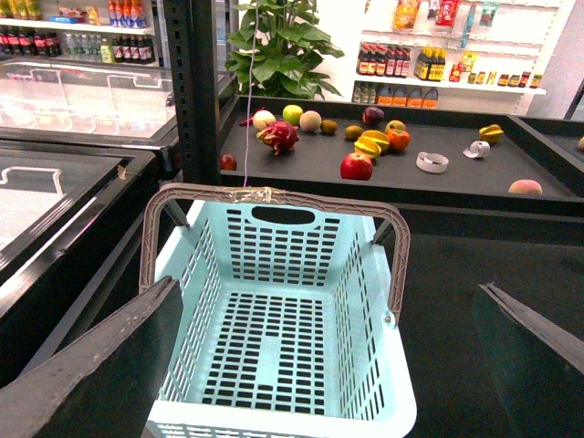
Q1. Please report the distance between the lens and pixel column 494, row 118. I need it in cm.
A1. 158.4

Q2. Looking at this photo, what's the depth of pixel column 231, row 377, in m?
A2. 0.557

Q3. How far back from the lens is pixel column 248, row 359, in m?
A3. 0.576

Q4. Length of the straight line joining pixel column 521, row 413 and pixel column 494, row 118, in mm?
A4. 1792

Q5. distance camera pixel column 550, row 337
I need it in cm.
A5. 7.5

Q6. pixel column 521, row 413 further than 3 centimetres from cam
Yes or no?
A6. Yes.

